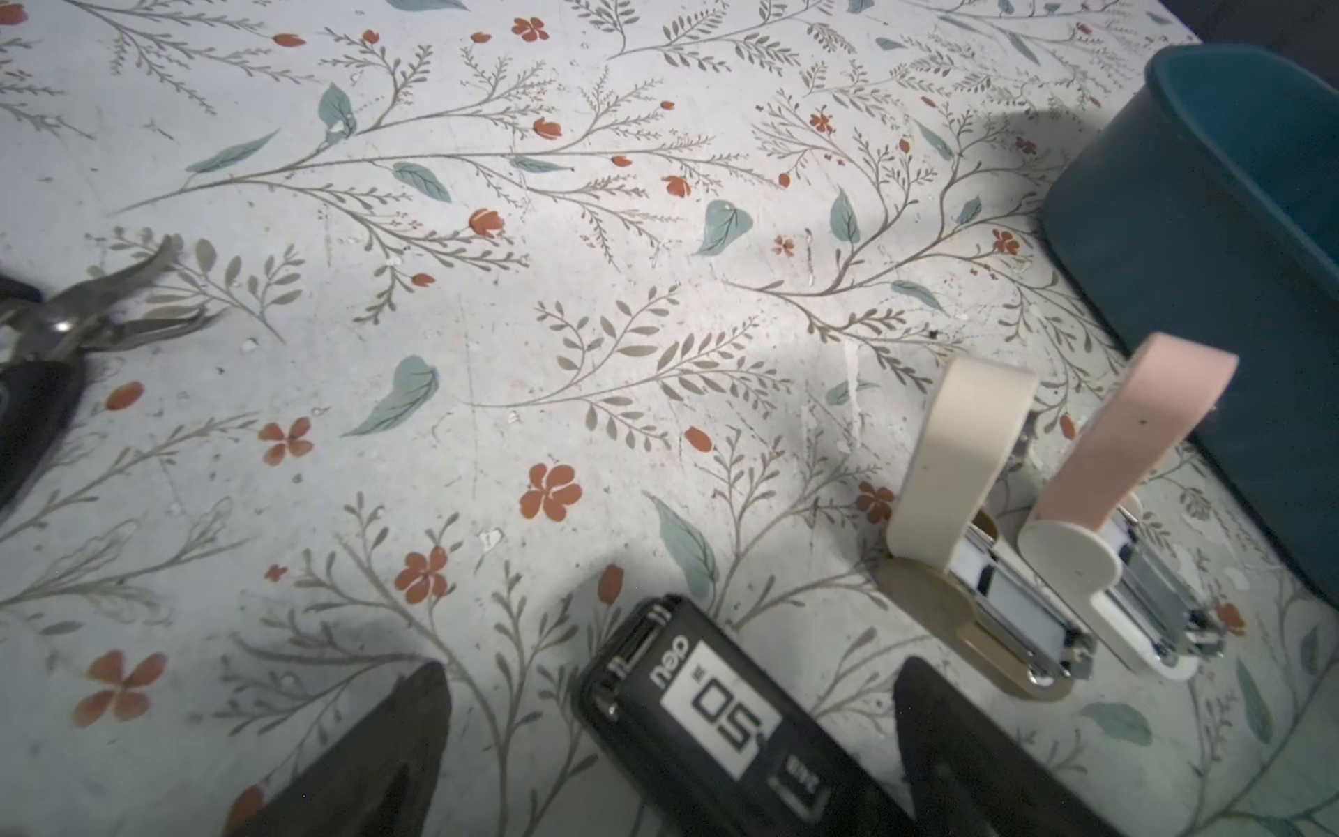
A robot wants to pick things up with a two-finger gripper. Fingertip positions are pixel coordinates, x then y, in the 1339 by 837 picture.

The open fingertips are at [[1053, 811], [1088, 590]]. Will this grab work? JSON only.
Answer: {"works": false, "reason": "slips"}

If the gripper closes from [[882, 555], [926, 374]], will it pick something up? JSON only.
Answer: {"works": true}

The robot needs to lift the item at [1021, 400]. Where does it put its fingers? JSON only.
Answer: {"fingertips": [[815, 405], [1047, 566]]}

